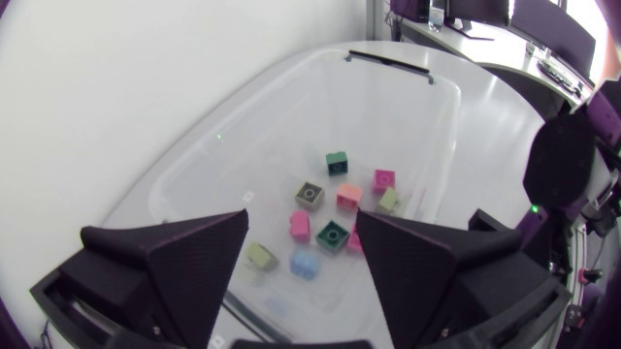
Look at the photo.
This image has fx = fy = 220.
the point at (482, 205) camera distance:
26.7 centimetres
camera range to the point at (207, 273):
6.4 centimetres
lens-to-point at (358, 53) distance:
25.0 centimetres
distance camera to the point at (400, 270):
6.2 centimetres
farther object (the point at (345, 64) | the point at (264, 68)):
the point at (264, 68)
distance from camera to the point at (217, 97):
54.2 centimetres
